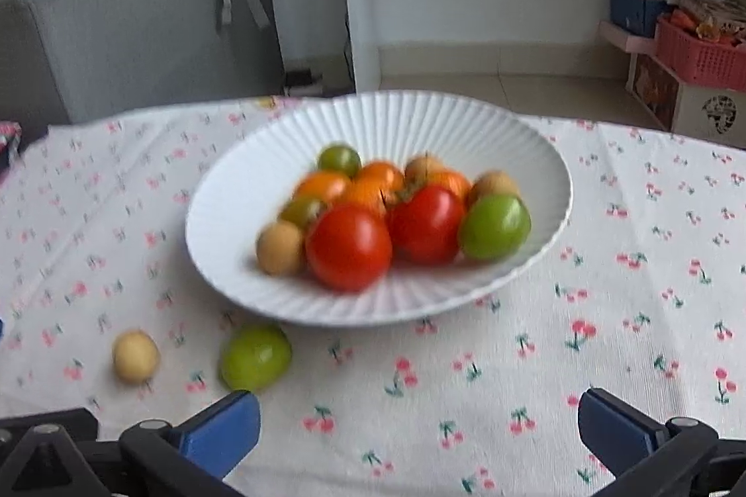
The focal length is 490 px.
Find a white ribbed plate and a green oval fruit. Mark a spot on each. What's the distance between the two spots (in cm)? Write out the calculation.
White ribbed plate: pixel (241, 195), depth ≈ 27.8 cm
Green oval fruit: pixel (340, 157), depth ≈ 29.0 cm
Offset across the image ≈ 6.3 cm
Depth offset = 29.0 - 27.8 = 1.2 cm
Distance = √(offset across the image² + depth offset²) = √(6.3² + 1.2²) = 6.4 cm
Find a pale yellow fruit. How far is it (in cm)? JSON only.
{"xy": [138, 357], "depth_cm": 20.7}
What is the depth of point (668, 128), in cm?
101.0
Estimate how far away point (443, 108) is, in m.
0.324
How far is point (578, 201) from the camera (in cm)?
30.0
